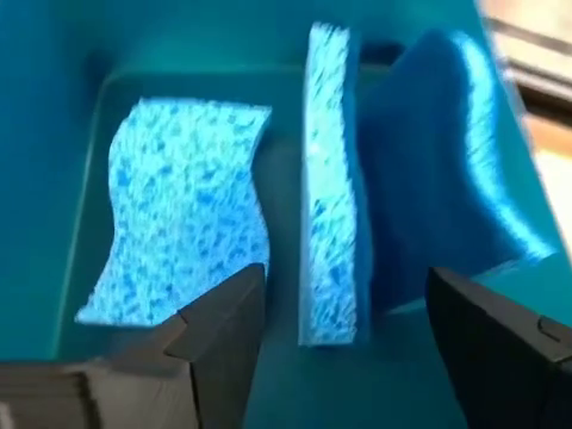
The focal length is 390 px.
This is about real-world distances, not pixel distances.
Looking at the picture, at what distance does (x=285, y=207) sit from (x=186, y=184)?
0.04 m

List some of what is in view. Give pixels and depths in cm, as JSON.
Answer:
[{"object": "sponges", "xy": [178, 207], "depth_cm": 16.6}]

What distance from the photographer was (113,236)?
0.582 feet

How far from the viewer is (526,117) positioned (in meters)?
0.21

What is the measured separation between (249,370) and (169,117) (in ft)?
0.43

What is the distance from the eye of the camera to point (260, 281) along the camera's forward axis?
0.10m

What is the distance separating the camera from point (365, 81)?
0.695ft

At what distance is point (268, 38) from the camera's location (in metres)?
0.20

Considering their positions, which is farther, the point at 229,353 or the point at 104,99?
the point at 104,99

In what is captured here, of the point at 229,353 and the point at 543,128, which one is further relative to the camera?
the point at 543,128

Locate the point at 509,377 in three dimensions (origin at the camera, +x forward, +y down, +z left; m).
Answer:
(0.065, 0.029, -0.040)

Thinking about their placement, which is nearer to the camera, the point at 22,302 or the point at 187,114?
the point at 22,302

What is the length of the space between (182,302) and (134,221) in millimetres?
41

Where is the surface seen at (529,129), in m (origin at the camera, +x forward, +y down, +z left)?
(0.212, -0.049, -0.141)

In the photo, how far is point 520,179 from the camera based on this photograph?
11.9 centimetres

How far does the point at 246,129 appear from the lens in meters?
0.18

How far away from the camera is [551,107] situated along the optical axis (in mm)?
209

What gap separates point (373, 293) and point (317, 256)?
0.05m
